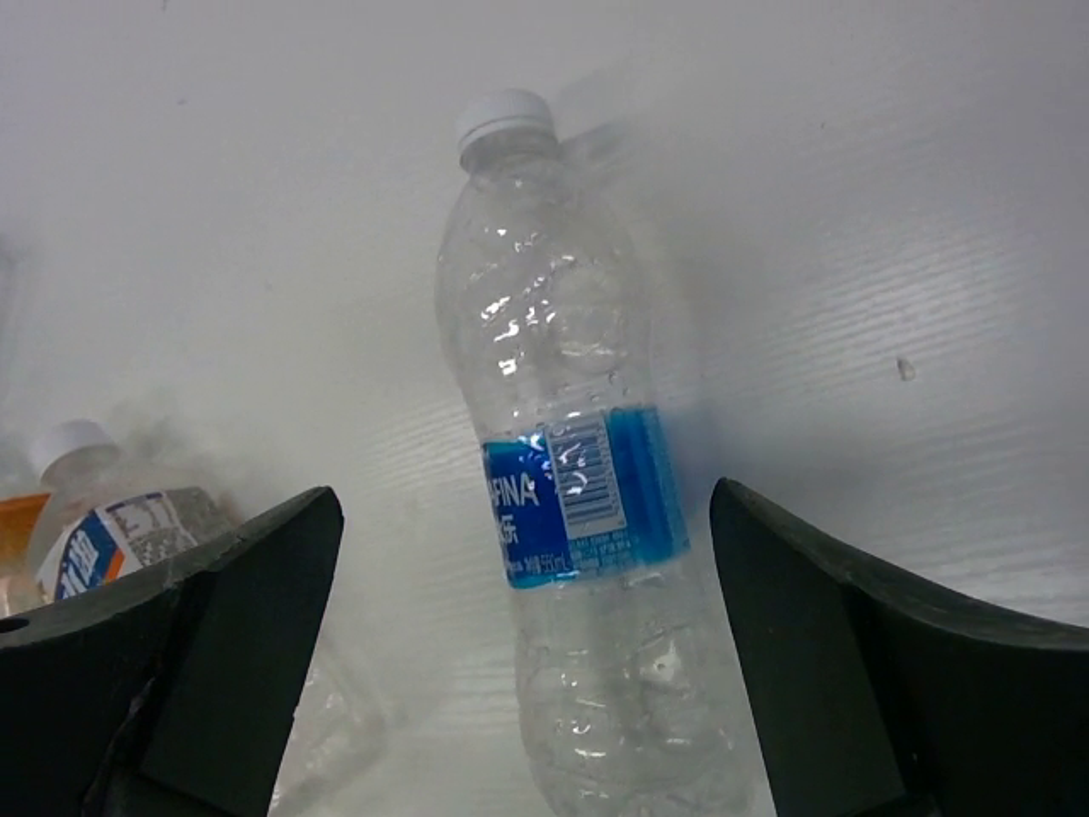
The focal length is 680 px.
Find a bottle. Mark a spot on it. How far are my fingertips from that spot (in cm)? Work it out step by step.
Where the fingertips would meet: at (524, 500), depth: about 14.9 cm
Bottle: at (541, 315), depth: about 18.6 cm
Forward = object depth - fingertip depth = 18.6 - 14.9 = 3.7 cm
Right of the fingertips: about 0.4 cm
Down from the fingertips: about -4.6 cm
Straight-line distance = sqrt(forward^2 + right^2 + down^2) = sqrt(3.7^2 + 0.4^2 + (-4.6)^2) = 5.9 cm
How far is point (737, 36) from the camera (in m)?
0.218
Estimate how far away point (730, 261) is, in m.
0.219
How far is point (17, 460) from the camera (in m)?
0.362
